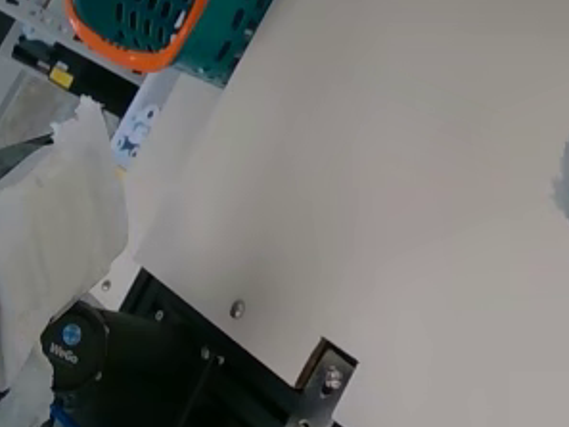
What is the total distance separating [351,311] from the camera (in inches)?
20.27

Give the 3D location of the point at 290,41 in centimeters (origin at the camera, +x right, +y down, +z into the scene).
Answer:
(0.6, -15.0, 65.1)

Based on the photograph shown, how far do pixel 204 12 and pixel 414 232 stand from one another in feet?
0.961

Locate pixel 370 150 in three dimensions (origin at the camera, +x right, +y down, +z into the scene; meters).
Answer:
(0.064, -0.047, 0.548)

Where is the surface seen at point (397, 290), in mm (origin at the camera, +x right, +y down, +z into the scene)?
(75, 50, 495)

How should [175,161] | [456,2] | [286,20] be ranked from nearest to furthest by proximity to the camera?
[456,2] < [286,20] < [175,161]

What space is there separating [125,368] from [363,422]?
184mm

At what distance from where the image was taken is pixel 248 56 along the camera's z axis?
685mm

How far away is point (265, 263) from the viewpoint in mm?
587

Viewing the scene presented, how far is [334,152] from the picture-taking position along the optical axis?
57.3cm

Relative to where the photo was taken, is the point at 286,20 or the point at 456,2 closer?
the point at 456,2

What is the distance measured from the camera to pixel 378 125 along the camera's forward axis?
21.65 inches

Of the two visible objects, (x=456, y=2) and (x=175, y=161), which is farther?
(x=175, y=161)

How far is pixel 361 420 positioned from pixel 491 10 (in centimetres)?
29.1

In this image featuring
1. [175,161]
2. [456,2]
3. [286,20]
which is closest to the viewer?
[456,2]

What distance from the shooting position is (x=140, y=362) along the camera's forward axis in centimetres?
57.7

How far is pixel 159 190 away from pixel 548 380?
58.5cm

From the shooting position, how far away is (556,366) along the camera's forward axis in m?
0.404

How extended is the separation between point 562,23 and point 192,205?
1.149 ft

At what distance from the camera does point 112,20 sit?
0.846 meters

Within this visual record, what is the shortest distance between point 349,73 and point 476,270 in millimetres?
207

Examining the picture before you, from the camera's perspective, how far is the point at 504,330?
0.432 metres
